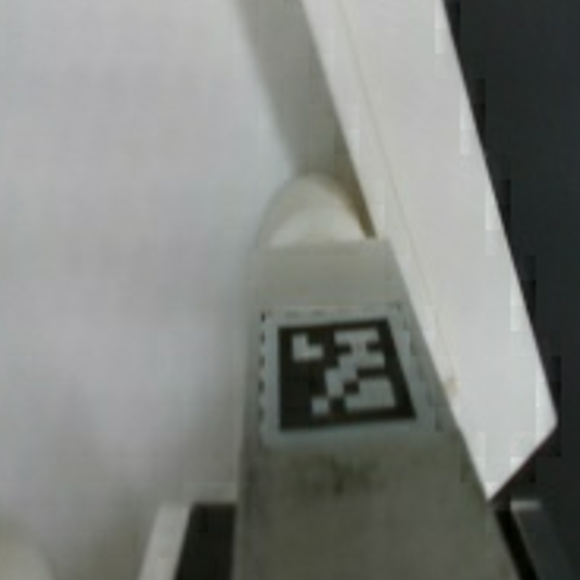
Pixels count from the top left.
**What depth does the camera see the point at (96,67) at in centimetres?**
13.8

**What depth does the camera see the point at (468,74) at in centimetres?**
14.1

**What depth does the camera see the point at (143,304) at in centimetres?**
15.0

